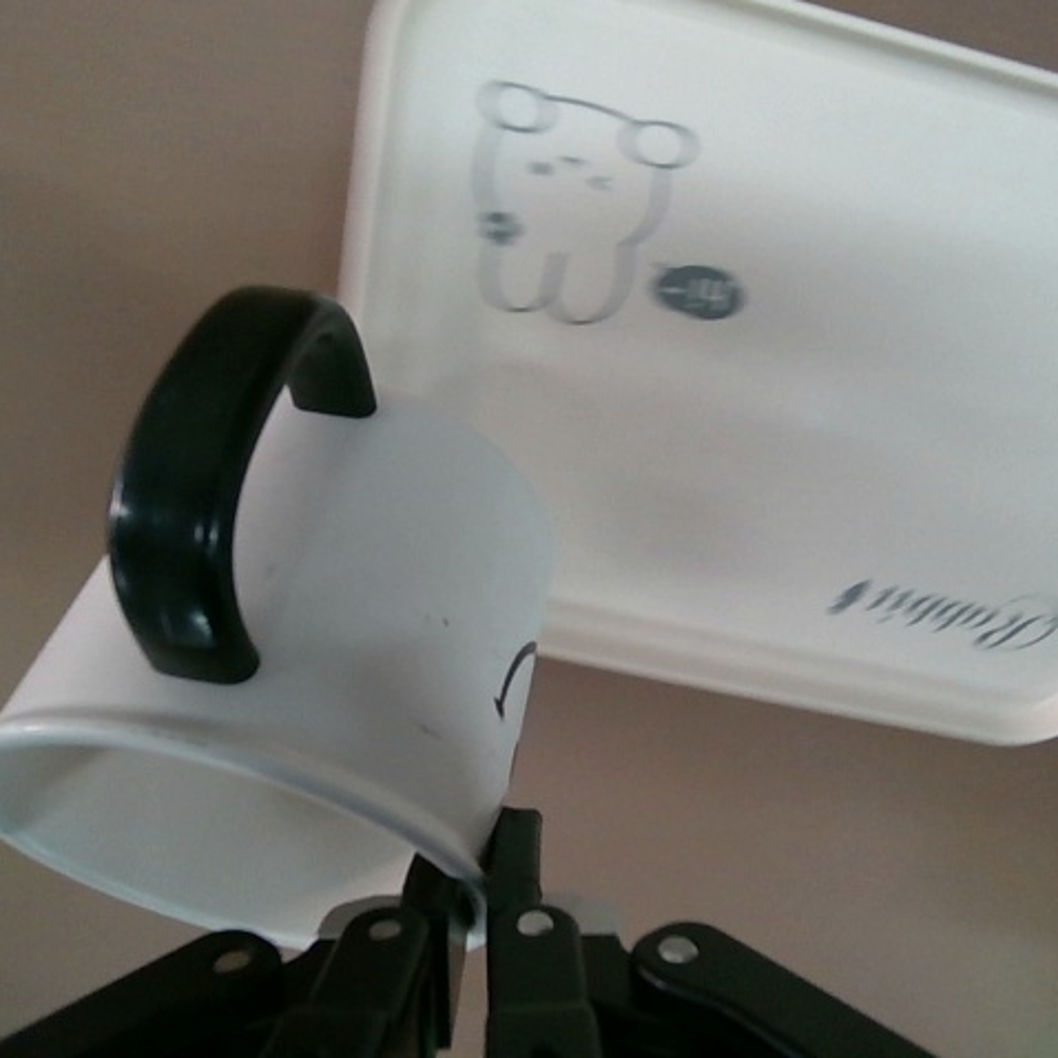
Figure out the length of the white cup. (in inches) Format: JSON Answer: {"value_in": 4.5}
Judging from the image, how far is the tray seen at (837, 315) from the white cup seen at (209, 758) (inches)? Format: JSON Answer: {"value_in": 8.9}
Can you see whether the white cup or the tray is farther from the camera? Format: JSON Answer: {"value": "tray"}
